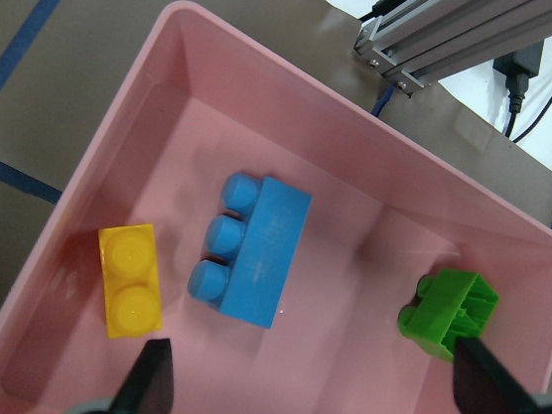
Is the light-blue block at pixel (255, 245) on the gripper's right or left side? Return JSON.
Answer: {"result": "left"}
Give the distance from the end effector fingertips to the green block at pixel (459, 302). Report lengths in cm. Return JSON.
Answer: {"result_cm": 22.1}
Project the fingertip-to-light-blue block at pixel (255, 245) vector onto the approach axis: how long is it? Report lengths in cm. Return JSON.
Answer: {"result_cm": 14.6}
